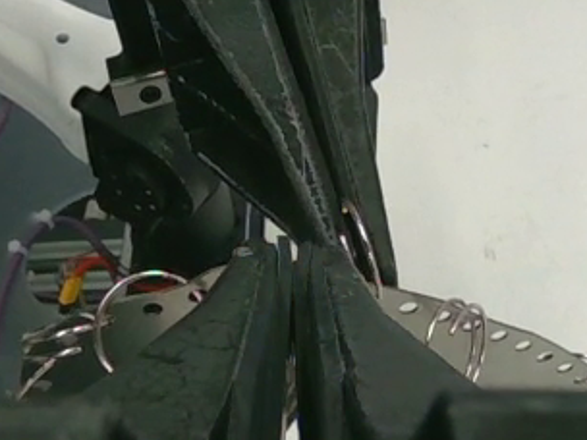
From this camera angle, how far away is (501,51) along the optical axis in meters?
0.612

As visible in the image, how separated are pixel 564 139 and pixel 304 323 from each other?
47.6 centimetres

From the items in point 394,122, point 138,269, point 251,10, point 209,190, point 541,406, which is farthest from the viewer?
point 394,122

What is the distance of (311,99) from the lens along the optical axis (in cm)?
17.9

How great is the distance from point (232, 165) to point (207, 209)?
25.5cm

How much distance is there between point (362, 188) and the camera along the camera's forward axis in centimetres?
17.8

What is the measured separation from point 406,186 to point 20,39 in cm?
25.4

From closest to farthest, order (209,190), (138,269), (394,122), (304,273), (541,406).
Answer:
(541,406) < (304,273) < (209,190) < (138,269) < (394,122)

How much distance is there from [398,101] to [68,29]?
0.250 meters

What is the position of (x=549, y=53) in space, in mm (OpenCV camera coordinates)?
(189, -123, 606)

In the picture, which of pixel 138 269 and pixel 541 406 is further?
pixel 138 269

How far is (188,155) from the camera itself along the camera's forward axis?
0.410m

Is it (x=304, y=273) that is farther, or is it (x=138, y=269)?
(x=138, y=269)

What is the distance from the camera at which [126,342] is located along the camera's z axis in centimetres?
17.1

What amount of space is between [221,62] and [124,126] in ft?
0.708

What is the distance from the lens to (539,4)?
2.089 feet

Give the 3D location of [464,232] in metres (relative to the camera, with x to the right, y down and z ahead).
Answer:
(0.106, 0.007, 0.521)

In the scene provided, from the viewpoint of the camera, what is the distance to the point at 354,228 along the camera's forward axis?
0.179 m

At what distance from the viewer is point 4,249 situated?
0.546m

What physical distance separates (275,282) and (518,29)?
21.51 inches

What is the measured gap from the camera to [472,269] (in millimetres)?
506

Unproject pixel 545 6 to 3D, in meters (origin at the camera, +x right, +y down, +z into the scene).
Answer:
(0.196, -0.166, 0.636)
